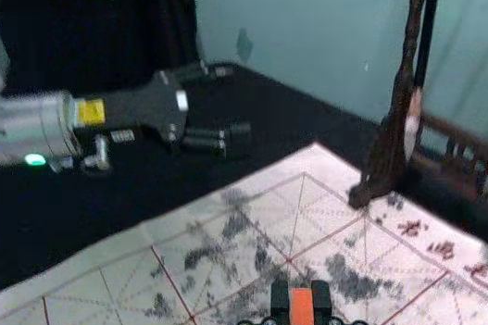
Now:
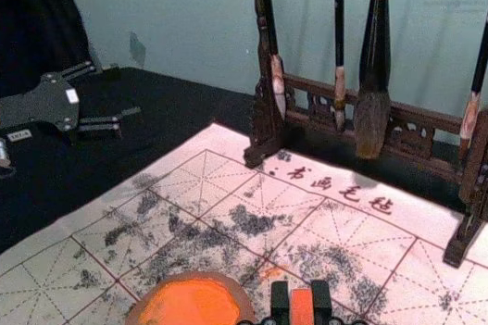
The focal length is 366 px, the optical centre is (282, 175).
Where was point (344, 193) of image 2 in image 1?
[472, 272]
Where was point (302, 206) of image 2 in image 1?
[415, 275]
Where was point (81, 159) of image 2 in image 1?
[173, 157]
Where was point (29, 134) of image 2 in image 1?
[131, 136]
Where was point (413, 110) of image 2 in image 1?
out of view
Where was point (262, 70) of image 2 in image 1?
[394, 100]
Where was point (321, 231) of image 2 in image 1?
[440, 319]
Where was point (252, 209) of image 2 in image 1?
[353, 264]
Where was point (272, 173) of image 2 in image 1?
[380, 221]
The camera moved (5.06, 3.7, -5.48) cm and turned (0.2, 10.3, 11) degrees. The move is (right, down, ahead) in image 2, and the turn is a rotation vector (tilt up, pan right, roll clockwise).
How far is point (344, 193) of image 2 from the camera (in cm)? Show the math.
Same point in image 1: (472, 272)
Lens distortion: small
Without the rotation = (472, 272) rotated by (-0.2, -10.3, -11) degrees = (409, 237)
Shift in x = 409 - 344 = 65 px
Pixels from centre = 409 - 282 = 127 px
Depth = (focal length * move right - pixels from centre * move ahead) / shift = (366 * 5.06 - 127 * (-5.48)) / 65 = (1851.96 - (-695.96)) / 65 = 2547.92 / 65 = 39.2 cm
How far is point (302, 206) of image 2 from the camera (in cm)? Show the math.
Same point in image 1: (415, 275)
Lens distortion: small
Without the rotation = (415, 275) rotated by (-0.2, -10.3, -11) degrees = (360, 252)
Shift in x = 360 - 302 = 58 px
Pixels from centre = 360 - 282 = 78 px
Depth = (focal length * move right - pixels from centre * move ahead) / shift = (366 * 5.06 - 78 * (-5.48)) / 58 = (1851.96 - (-427.44)) / 58 = 2279.4 / 58 = 39.3 cm
